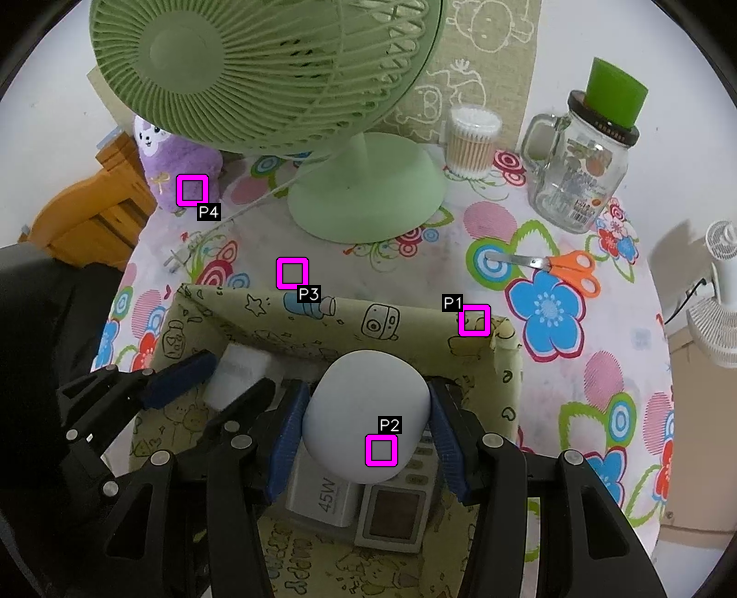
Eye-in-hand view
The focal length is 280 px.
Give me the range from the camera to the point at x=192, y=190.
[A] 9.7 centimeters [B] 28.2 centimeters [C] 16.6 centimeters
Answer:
B
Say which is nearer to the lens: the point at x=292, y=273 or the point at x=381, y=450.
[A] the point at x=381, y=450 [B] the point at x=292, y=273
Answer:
A
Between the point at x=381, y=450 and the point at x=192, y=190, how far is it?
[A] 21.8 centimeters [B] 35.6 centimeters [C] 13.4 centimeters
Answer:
B
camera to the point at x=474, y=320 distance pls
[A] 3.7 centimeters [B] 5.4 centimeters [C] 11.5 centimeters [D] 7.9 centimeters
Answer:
C
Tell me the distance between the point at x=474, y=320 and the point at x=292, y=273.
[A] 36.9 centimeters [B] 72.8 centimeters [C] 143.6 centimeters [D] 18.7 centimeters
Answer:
D
